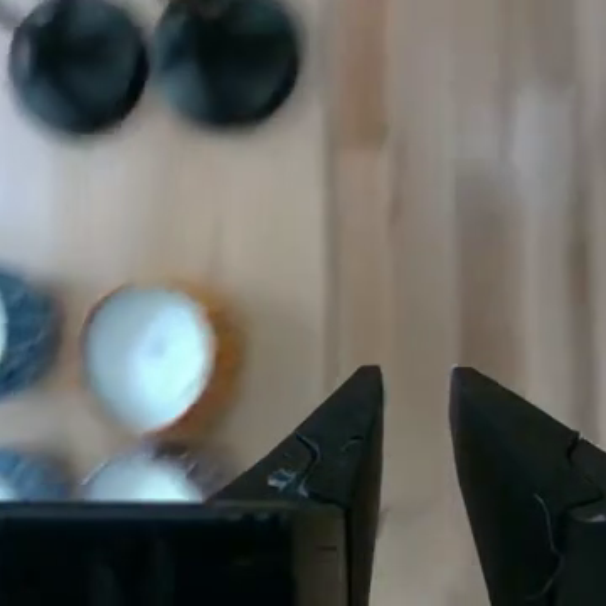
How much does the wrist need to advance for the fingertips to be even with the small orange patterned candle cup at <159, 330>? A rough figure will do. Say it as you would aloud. Eleven centimetres.
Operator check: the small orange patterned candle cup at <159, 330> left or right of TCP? Left.
